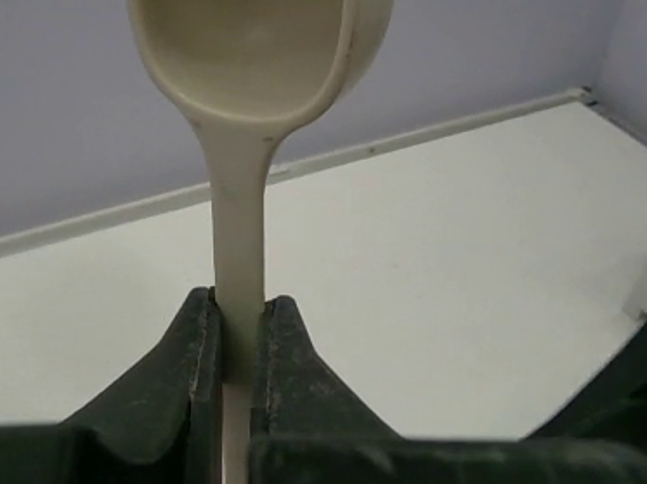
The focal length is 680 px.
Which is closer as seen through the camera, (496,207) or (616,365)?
(616,365)

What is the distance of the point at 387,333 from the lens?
2.301 feet

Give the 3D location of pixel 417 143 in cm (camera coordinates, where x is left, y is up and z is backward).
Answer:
(-13.1, 14.0, -96.9)

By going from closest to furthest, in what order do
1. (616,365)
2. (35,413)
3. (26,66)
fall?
(616,365) → (35,413) → (26,66)

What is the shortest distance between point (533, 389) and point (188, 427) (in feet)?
2.086

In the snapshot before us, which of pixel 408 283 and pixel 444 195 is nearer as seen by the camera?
pixel 408 283

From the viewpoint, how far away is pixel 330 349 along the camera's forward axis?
0.681m

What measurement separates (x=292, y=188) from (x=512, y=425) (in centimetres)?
39.3

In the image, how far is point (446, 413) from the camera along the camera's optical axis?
0.637 m

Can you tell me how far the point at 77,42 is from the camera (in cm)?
66.7

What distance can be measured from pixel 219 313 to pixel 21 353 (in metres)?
0.599

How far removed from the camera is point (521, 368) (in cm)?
68.0

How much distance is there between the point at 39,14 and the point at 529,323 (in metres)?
0.583

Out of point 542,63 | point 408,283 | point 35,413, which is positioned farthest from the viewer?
point 542,63

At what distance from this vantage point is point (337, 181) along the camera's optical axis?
2.888ft

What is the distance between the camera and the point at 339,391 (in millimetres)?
90

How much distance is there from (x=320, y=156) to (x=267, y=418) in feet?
2.815

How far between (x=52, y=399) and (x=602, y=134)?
32.07 inches

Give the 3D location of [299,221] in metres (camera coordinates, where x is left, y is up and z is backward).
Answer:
(0.030, 0.025, -0.818)

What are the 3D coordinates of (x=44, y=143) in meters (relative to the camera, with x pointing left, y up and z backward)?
(0.309, 0.109, -0.725)

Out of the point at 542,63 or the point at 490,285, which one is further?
the point at 542,63

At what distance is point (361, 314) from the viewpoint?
0.717m

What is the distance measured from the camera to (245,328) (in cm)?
13.2
